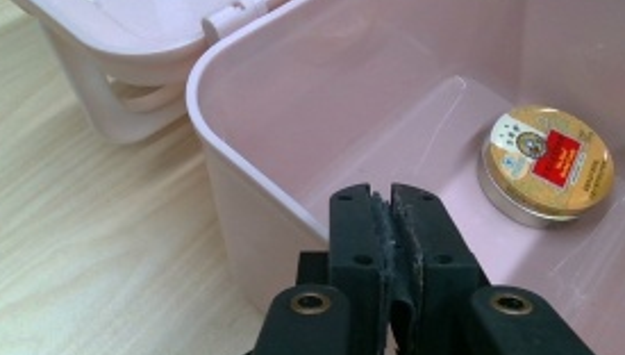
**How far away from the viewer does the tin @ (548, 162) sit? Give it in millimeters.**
259

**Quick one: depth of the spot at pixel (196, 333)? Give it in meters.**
0.225

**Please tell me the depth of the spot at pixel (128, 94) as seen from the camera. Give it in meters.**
0.247

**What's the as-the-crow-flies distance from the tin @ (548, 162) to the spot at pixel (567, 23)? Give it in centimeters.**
7.4

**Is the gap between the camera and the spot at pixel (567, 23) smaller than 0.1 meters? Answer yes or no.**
no

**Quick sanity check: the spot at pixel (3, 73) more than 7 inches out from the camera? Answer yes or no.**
yes

